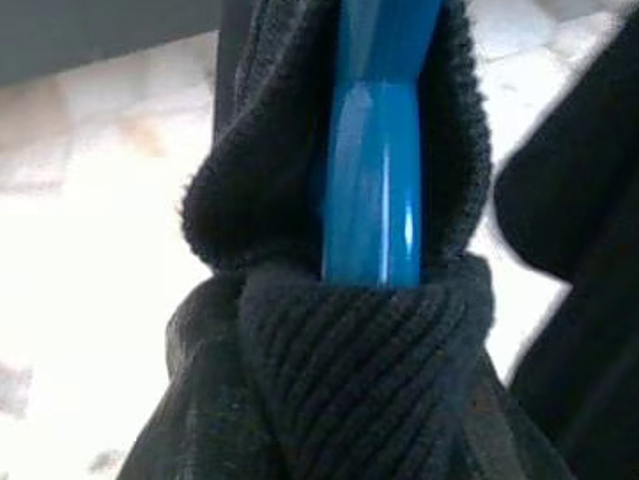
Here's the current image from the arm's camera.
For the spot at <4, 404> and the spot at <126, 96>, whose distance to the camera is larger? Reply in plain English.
When the spot at <4, 404> and the spot at <126, 96> are compared by camera distance, the farther is the spot at <126, 96>.
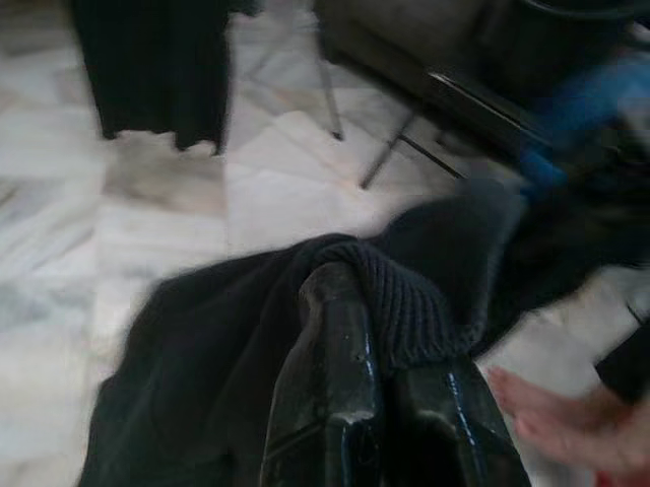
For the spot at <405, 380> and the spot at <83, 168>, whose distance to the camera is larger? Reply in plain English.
When the spot at <405, 380> and the spot at <83, 168> are compared by camera distance, the farther is the spot at <83, 168>.
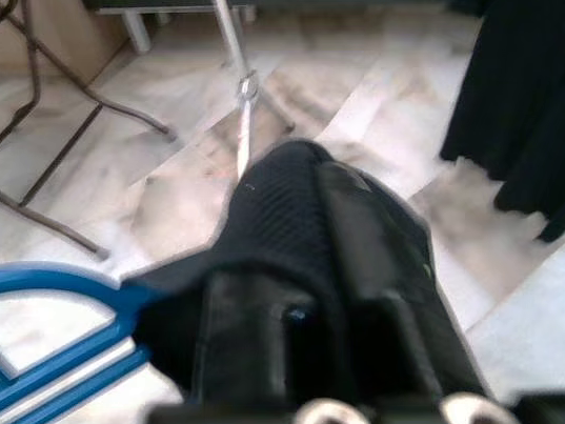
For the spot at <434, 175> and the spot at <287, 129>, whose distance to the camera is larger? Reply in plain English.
When the spot at <434, 175> and the spot at <287, 129> are compared by camera distance, the farther is the spot at <287, 129>.
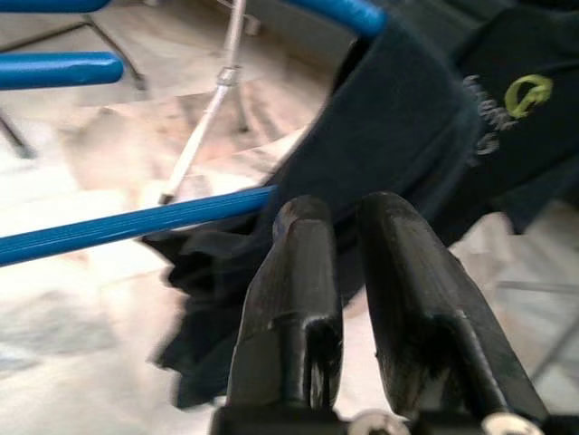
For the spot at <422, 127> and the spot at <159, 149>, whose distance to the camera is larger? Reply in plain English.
When the spot at <422, 127> and the spot at <159, 149> are compared by camera distance, the farther is the spot at <159, 149>.
